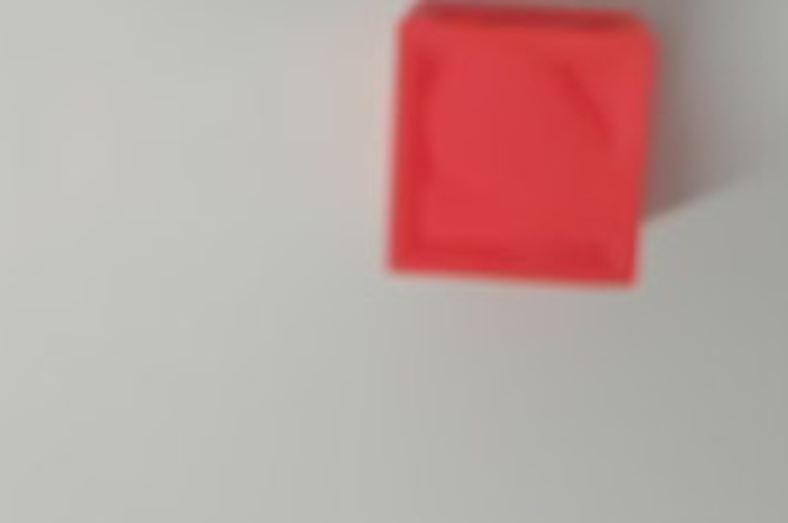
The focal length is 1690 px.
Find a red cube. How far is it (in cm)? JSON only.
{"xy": [521, 102], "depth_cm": 35.4}
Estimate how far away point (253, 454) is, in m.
0.428
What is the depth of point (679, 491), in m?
0.429
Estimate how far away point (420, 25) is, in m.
0.349
